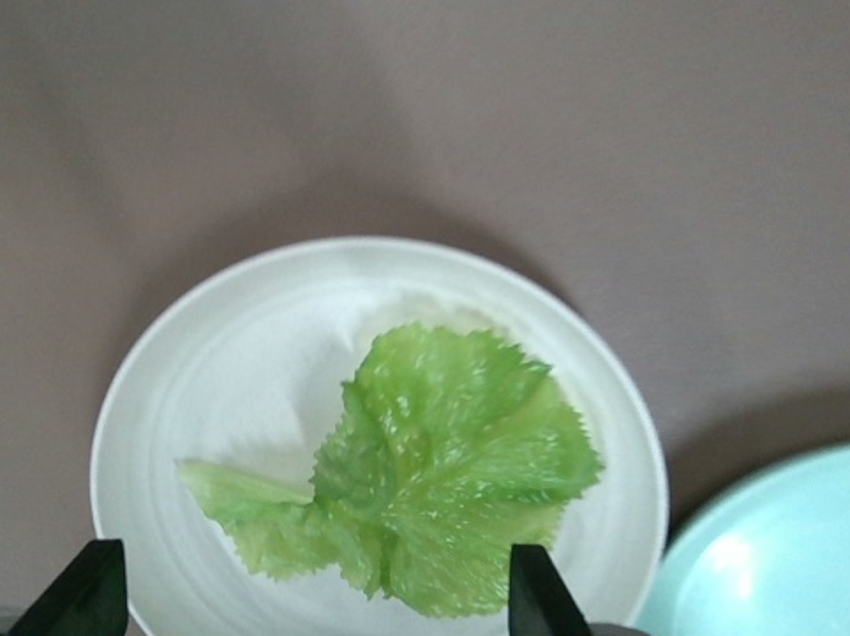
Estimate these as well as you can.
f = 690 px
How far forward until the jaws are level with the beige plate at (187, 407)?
12.0 centimetres
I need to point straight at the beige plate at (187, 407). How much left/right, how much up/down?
left by 6.1 centimetres, up by 1.8 centimetres
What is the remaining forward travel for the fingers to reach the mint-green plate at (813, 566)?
11.2 centimetres
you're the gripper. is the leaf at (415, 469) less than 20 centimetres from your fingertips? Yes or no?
yes
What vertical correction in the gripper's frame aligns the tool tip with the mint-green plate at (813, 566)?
down by 4.7 centimetres
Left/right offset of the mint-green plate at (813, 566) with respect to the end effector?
right by 19.7 centimetres
